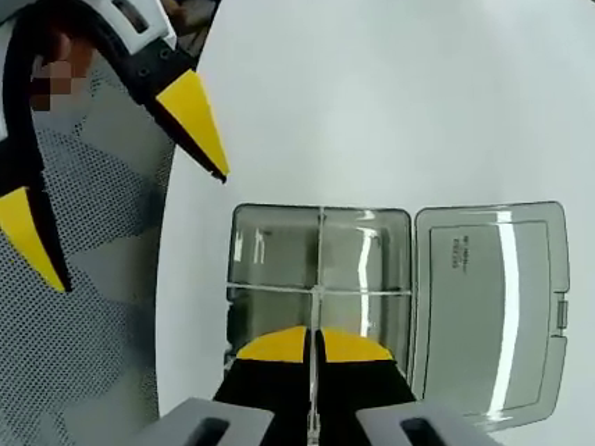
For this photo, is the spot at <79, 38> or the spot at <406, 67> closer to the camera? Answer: spot at <79, 38>
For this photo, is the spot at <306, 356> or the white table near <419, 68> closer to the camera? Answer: spot at <306, 356>
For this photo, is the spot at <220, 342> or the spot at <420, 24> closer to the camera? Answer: spot at <220, 342>
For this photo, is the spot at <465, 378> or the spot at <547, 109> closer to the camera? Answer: spot at <465, 378>
